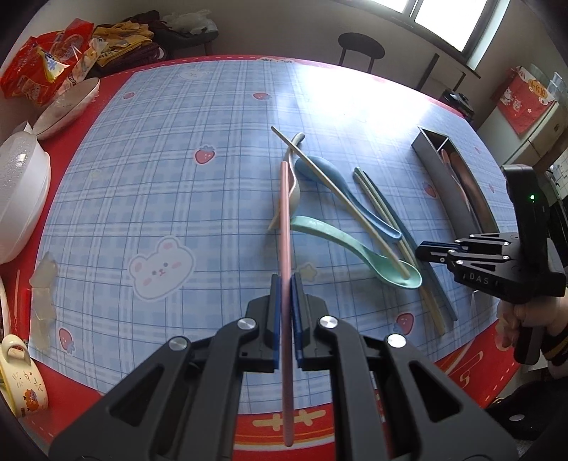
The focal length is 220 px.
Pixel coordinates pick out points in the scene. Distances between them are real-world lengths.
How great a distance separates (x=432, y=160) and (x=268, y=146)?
262 mm

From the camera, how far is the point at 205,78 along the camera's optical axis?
1.089 ft

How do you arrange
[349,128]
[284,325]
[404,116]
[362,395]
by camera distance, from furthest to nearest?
[404,116] → [349,128] → [284,325] → [362,395]

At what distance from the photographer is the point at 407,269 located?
199 millimetres

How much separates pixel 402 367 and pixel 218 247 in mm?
177

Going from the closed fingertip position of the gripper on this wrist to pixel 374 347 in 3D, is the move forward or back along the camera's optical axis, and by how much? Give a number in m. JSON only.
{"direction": "back", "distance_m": 0.063}

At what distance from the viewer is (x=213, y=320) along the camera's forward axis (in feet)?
0.546

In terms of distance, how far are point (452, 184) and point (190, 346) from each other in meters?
0.355

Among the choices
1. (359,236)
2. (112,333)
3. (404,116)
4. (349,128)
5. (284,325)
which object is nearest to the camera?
(284,325)

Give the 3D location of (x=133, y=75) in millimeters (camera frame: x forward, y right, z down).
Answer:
(333, -363, -368)

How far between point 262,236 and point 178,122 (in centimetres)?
21.7

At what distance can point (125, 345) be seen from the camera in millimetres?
138

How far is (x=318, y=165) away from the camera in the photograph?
23.8 cm

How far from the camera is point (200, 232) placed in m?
0.200

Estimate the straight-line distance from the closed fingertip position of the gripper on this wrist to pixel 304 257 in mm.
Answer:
77

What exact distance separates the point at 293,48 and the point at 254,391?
4.458 ft

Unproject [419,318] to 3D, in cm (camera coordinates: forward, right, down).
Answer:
(19.2, 14.9, 10.0)

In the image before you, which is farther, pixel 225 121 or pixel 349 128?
pixel 349 128

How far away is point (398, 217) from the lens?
239 mm

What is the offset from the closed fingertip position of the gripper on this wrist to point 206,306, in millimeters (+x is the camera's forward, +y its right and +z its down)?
(40, -66, 32)

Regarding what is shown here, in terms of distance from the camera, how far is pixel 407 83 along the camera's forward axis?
1110 mm

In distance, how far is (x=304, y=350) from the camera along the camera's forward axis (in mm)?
67

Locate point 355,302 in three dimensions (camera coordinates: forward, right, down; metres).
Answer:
(0.192, 0.068, 0.071)

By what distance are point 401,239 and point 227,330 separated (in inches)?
8.46

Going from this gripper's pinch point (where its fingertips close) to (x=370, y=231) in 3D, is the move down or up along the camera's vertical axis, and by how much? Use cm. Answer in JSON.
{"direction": "up", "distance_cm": 3.2}

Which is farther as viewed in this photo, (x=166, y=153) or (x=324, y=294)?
(x=166, y=153)

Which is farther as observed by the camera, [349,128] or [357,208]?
[349,128]
